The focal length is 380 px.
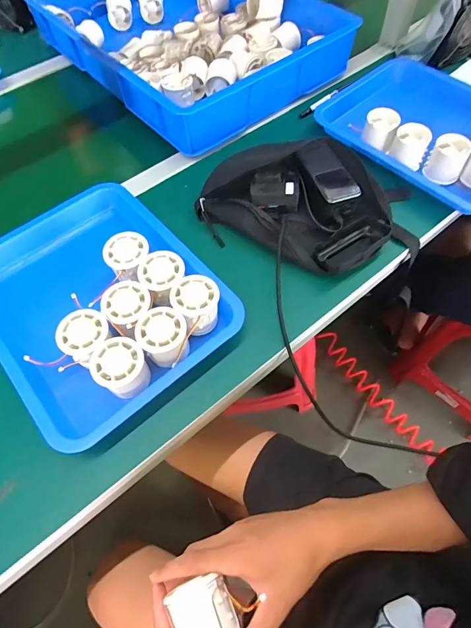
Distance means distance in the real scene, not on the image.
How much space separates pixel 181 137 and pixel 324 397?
793 mm

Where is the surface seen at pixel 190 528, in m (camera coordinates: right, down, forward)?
(-0.124, 0.589, 1.047)

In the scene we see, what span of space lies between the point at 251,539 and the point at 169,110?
1.949 feet

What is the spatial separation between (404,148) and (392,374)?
2.316 feet

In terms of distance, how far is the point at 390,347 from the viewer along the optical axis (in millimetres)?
1144

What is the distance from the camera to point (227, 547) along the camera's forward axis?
35.1cm

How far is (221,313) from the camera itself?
0.484 meters

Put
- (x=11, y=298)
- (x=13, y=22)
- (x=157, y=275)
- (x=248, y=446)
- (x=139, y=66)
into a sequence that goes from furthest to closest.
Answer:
(x=13, y=22), (x=139, y=66), (x=248, y=446), (x=11, y=298), (x=157, y=275)

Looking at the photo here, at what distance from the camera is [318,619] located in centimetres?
46.4

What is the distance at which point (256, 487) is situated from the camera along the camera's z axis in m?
0.584

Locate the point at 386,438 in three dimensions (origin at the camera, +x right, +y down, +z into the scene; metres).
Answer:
(0.424, 0.348, 1.065)

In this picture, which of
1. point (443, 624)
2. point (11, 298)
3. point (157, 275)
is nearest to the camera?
point (443, 624)

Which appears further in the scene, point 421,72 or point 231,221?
point 421,72

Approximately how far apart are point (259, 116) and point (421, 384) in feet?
2.725

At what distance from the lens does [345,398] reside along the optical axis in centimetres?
112.0

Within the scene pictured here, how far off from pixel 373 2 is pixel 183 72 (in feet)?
2.633

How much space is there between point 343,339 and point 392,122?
0.709m

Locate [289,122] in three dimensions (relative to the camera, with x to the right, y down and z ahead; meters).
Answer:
(0.101, -0.359, 0.711)

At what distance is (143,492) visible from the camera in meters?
1.054

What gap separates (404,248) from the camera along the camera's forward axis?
54.5 cm

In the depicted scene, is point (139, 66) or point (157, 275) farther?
point (139, 66)

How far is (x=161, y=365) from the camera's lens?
1.535 feet

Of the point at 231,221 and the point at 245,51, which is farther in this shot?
the point at 245,51
